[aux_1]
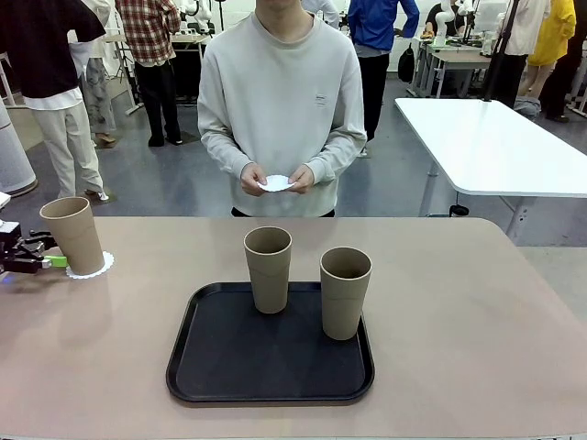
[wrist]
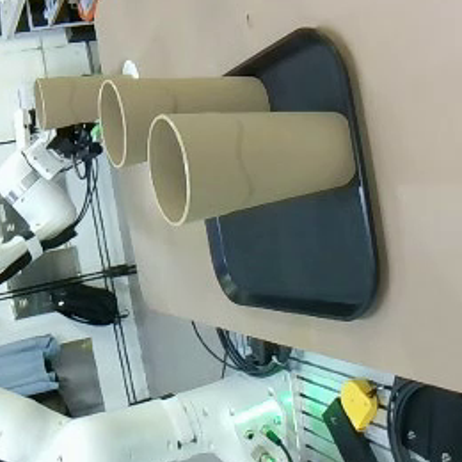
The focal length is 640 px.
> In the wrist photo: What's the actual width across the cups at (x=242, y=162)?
2.9 inches
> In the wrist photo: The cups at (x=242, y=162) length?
6.6 inches
